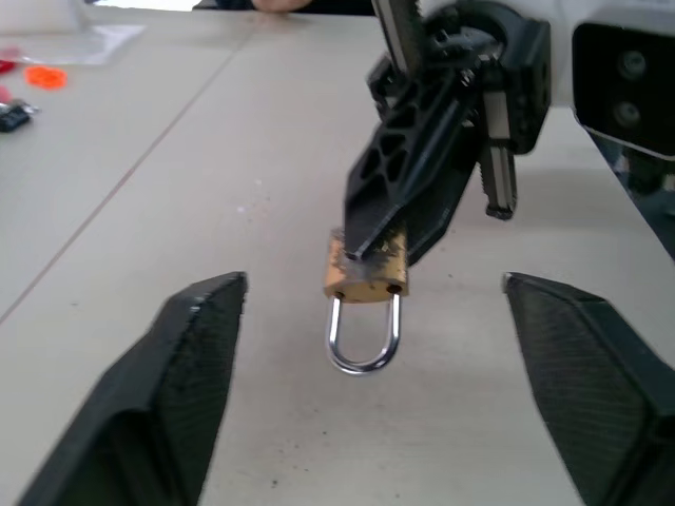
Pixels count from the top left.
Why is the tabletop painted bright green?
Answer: The tabletop isn't green; it is a pale off-white or grey.
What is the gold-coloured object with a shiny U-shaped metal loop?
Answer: A padlock
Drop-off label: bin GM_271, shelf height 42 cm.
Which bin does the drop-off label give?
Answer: The label gives bin GM_271.
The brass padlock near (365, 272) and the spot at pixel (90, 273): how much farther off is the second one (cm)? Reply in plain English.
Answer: Roughly 13.3 centimetres farther from the camera.
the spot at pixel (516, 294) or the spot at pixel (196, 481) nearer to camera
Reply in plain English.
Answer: The spot at pixel (196, 481), it seems.
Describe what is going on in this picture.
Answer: A black robotic gripper holds a brass padlock with its shackle pointing down above a pale table, while two dark gripper fingers frame the view from either side.
